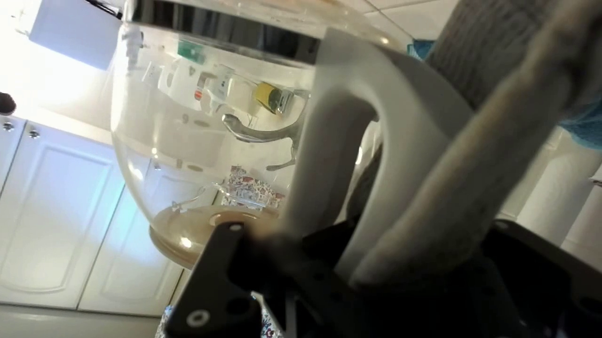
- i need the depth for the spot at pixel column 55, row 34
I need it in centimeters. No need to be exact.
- 118 centimeters
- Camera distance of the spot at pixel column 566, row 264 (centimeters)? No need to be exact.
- 11 centimeters
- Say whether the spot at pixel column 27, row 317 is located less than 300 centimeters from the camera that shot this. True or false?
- true
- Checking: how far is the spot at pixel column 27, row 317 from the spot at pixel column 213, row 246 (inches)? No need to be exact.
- 81 inches
